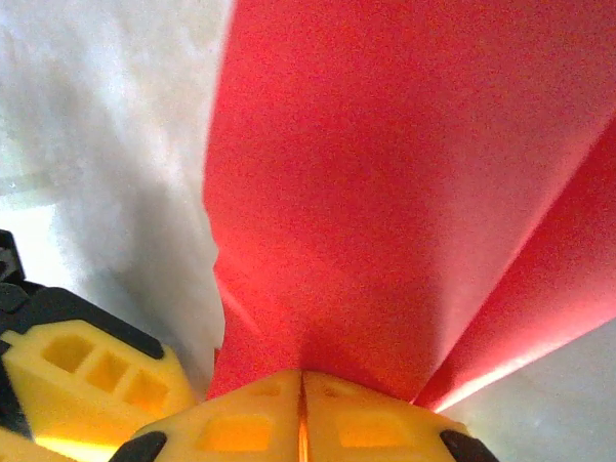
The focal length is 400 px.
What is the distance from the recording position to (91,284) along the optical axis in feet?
0.538

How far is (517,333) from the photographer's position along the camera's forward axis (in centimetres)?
5.8

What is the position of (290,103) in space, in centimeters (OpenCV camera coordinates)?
(-0.3, -2.2, 7.1)

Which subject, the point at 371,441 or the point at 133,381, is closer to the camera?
the point at 371,441

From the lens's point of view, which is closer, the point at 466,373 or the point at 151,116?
the point at 466,373

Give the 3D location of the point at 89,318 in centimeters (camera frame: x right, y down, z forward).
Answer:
(-6.3, 2.5, 11.5)

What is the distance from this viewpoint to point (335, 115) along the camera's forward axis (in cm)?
6.7

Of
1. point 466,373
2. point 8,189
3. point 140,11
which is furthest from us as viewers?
point 8,189

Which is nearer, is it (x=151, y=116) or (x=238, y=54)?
(x=238, y=54)

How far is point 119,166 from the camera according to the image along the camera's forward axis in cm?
12.0

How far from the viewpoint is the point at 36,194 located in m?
0.177

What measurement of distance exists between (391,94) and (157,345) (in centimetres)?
9.9

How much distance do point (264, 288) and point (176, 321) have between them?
5.0 centimetres

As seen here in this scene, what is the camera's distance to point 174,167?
0.335ft

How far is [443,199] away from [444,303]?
1.7 centimetres

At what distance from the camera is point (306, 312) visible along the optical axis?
3.29 inches

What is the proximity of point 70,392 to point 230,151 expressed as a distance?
0.072m

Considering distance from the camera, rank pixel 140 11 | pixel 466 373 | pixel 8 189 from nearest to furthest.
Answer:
pixel 466 373
pixel 140 11
pixel 8 189

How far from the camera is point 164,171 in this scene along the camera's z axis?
4.16 inches

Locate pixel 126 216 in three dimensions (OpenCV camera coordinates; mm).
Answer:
(-57, -5, 127)

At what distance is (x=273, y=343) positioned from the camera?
94mm

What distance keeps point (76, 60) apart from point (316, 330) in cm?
10.7

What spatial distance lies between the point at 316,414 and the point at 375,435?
1.2 cm
